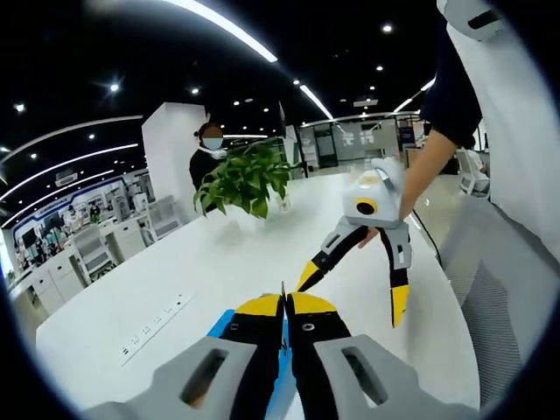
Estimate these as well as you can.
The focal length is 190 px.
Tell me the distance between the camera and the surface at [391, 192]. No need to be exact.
8 in.
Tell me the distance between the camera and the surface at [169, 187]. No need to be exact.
109 in.
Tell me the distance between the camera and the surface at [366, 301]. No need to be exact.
11 in.
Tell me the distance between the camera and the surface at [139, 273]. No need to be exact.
20 in.
